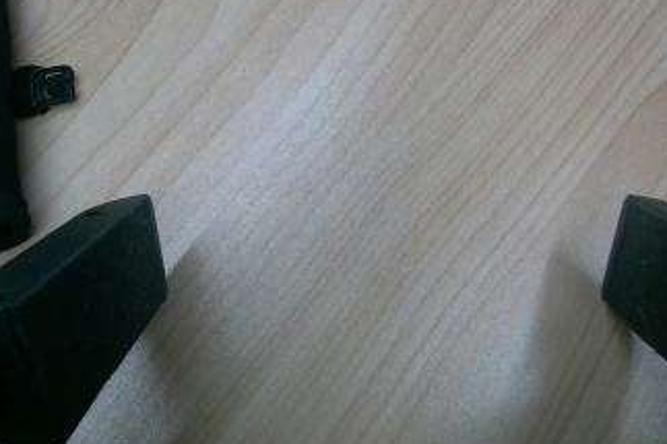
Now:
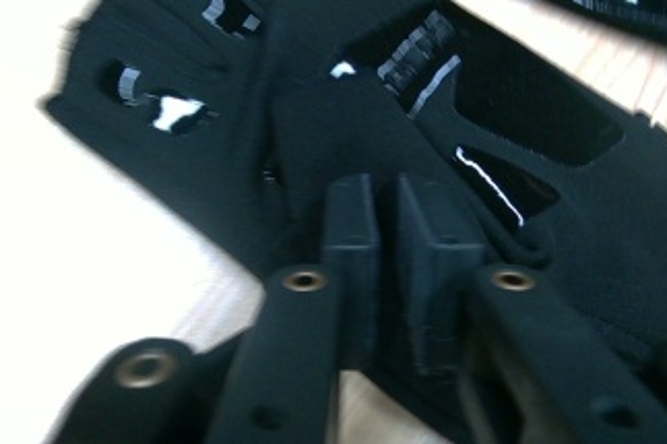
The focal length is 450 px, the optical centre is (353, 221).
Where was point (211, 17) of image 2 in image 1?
out of view
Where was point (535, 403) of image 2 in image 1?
on the gripper
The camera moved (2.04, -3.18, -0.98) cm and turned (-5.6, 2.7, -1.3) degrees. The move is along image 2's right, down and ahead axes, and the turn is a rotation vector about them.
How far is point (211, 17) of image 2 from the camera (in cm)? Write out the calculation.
In image 1: out of view, so can't triangulate
Depth by eye ~ 12.5 cm
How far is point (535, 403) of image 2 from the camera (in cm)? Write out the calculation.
In image 1: it moves with the camera, so can't triangulate
Depth by eye ~ 5.0 cm
